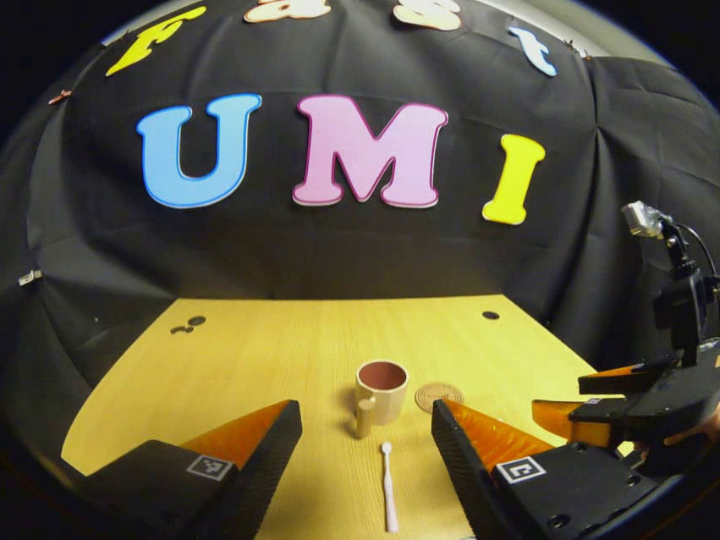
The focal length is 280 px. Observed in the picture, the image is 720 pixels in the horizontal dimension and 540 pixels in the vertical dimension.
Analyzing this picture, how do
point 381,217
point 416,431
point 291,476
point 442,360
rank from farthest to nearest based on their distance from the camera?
1. point 381,217
2. point 442,360
3. point 416,431
4. point 291,476

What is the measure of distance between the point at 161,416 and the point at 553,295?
3.851 ft

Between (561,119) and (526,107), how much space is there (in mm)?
157

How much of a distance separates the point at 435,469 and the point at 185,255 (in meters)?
0.80

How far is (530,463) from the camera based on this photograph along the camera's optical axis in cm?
5.6

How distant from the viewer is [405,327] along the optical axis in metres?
0.66

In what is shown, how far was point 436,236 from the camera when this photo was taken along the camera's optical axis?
0.70 metres

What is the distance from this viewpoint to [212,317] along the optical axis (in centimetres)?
65.0

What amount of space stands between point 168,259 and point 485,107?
1010 mm

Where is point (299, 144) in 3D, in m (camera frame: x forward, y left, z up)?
(0.568, 0.143, 0.338)

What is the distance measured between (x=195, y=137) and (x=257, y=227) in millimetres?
324

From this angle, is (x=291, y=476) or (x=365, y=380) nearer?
(x=291, y=476)

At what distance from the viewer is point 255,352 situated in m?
0.53

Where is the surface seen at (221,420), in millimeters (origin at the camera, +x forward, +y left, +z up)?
(337, 232, -273)

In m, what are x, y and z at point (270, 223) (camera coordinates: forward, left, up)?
(0.650, 0.226, 0.134)

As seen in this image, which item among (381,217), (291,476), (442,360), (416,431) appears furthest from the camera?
(381,217)

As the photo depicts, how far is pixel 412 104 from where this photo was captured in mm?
550

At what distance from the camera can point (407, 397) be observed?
42.6cm

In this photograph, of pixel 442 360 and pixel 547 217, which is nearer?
pixel 442 360

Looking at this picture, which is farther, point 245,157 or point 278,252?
point 278,252

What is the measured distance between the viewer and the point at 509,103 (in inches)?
21.58

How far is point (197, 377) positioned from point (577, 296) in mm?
1176

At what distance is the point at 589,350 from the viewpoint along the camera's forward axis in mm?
761
